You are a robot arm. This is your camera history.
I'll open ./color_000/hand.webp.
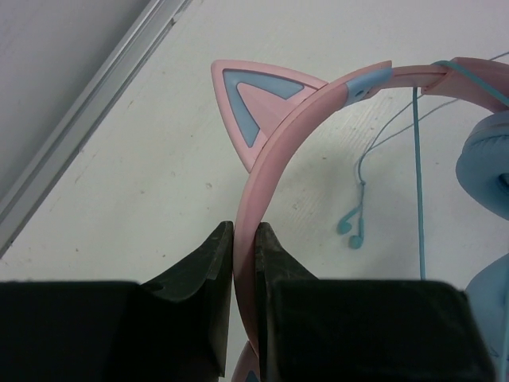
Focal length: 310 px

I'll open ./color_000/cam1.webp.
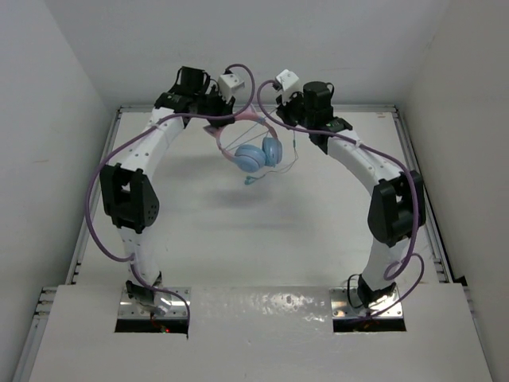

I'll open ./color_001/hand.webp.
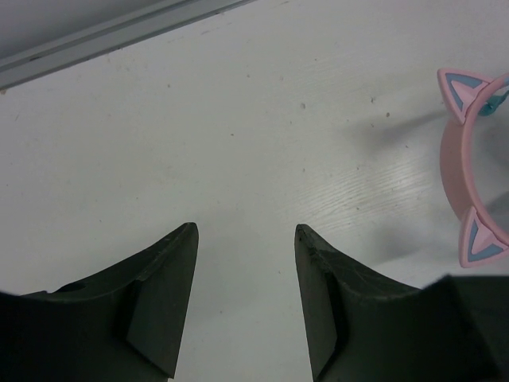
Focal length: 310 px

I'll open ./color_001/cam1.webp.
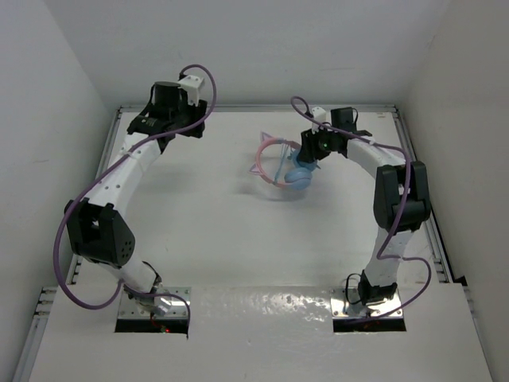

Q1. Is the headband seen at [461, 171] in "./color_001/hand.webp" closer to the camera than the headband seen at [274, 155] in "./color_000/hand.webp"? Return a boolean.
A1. false

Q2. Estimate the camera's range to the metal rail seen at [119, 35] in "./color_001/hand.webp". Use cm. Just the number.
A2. 43.3

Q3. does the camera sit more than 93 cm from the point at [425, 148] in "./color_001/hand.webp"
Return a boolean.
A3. false

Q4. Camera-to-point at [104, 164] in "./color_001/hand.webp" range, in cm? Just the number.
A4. 40.4

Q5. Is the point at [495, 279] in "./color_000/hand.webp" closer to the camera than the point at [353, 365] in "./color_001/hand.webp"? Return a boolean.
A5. false

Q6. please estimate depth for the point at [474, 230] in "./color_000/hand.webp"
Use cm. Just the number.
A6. 34.7

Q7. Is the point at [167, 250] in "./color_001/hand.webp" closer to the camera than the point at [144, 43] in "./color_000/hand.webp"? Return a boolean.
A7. true

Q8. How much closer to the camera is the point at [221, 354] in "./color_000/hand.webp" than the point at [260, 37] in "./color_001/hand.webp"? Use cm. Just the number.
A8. 30.8

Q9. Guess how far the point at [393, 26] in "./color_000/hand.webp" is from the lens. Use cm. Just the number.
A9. 37.4

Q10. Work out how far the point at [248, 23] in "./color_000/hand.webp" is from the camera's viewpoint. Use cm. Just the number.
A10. 38.6

